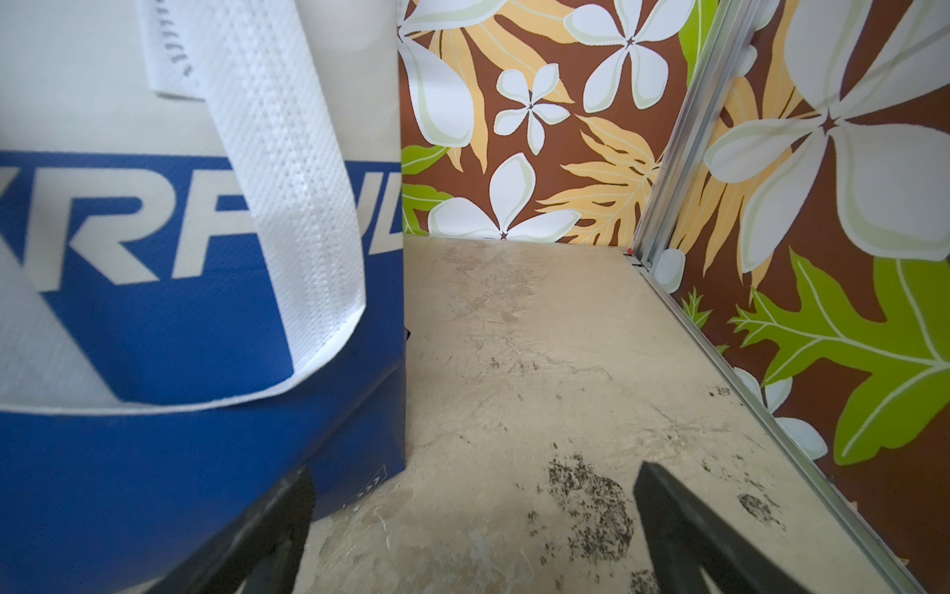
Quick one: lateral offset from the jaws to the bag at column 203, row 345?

It comes to 8.1 cm to the left.

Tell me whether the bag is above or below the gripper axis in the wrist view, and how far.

Estimate: 3.1 cm up.

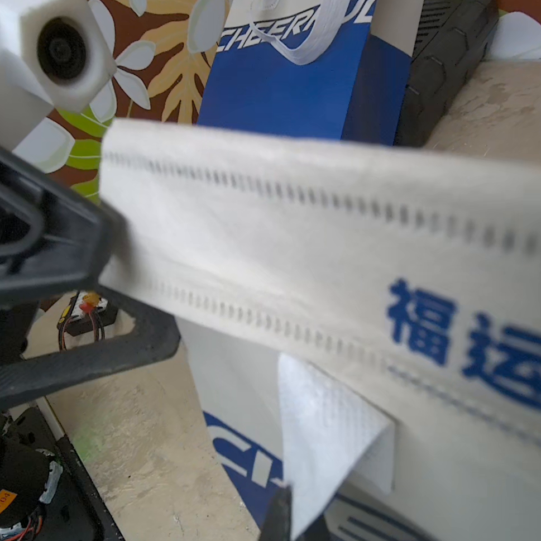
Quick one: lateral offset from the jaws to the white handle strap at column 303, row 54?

It comes to 1.1 cm to the right.

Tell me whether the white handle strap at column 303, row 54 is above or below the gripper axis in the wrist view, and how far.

Estimate: 11.8 cm up.

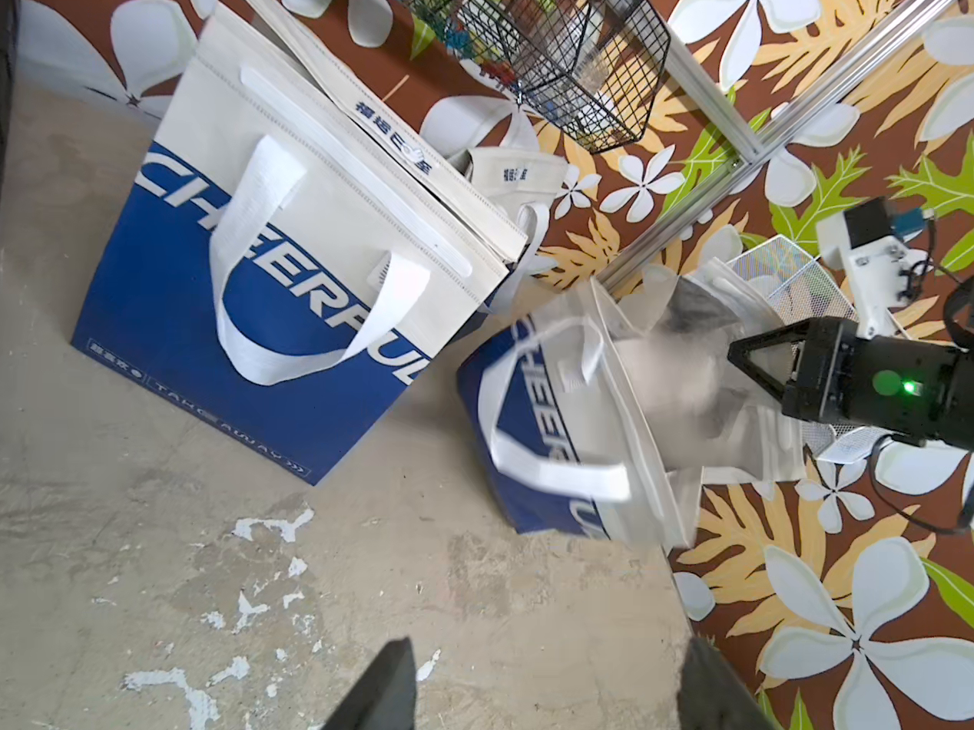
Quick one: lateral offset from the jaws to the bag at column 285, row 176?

It comes to 14.7 cm to the left.

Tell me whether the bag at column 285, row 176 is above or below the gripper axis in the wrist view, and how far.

Estimate: 5.2 cm up.

